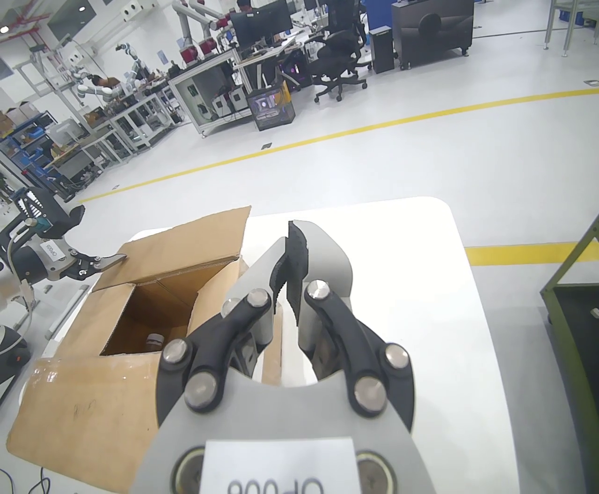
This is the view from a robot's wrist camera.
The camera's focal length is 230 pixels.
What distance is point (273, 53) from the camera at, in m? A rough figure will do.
Approximately 2.6 metres
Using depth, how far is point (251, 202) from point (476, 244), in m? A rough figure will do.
Approximately 1.5 metres
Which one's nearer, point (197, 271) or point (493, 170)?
Point (197, 271)
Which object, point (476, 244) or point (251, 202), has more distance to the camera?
Point (251, 202)
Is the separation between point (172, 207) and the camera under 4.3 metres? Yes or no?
Yes
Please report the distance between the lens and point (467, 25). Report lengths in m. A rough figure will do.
Approximately 2.4 metres
